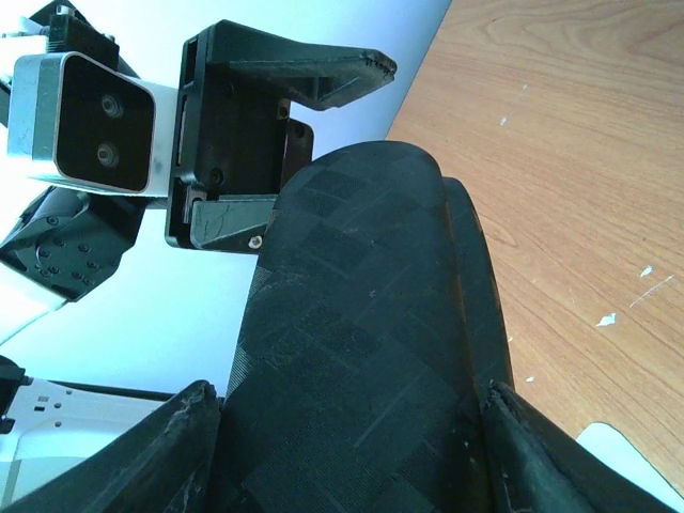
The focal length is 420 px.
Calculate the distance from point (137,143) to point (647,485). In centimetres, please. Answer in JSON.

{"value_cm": 31.0}

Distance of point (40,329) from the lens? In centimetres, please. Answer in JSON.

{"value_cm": 69.0}

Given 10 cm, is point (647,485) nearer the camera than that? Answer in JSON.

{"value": false}

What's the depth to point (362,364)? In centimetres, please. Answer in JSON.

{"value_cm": 8.9}

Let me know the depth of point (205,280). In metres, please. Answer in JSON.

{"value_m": 0.741}

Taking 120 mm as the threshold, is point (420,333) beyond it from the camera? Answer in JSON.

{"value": false}

